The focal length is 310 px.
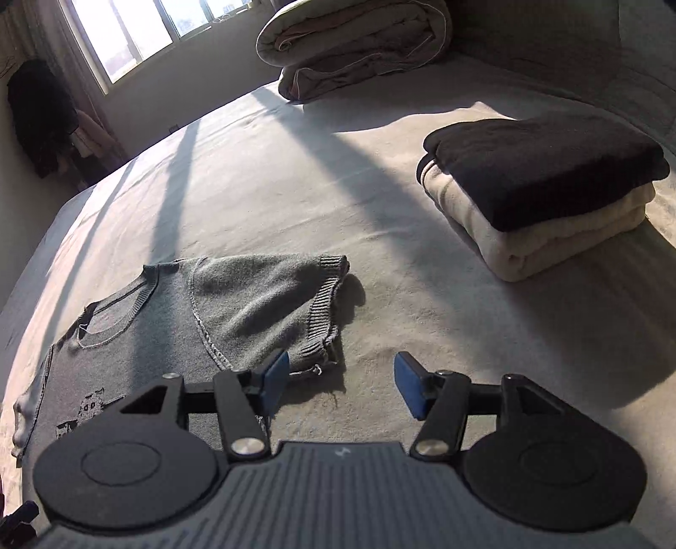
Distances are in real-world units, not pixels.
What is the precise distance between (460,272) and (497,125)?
0.136m

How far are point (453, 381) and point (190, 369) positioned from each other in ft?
0.790

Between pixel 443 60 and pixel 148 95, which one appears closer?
pixel 443 60

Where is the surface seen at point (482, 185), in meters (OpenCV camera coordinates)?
(0.092, -0.061, 0.182)

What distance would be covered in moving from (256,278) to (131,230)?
0.432 metres

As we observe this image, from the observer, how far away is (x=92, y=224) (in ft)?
2.397

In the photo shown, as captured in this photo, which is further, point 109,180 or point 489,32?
point 109,180

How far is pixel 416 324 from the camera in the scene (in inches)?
8.57

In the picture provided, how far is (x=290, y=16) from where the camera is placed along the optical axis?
1.784 feet

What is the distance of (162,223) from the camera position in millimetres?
485

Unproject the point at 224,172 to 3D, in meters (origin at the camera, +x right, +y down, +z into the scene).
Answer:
(-0.213, -0.200, 0.529)

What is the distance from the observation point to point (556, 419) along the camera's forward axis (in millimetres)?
57

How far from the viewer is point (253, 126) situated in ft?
2.227

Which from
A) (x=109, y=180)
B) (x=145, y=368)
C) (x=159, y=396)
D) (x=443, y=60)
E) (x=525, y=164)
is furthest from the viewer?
(x=109, y=180)

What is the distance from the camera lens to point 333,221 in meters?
0.321

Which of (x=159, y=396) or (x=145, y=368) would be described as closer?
(x=159, y=396)

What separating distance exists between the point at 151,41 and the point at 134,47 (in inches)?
5.77

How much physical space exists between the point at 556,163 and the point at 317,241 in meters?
0.225

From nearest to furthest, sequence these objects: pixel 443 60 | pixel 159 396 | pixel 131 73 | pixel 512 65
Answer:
pixel 159 396
pixel 512 65
pixel 443 60
pixel 131 73

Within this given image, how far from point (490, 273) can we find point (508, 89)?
402 mm

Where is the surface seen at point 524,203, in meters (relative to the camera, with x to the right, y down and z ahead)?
(0.109, -0.045, 0.159)

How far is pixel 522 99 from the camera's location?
0.368m

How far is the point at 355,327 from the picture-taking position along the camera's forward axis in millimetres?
232
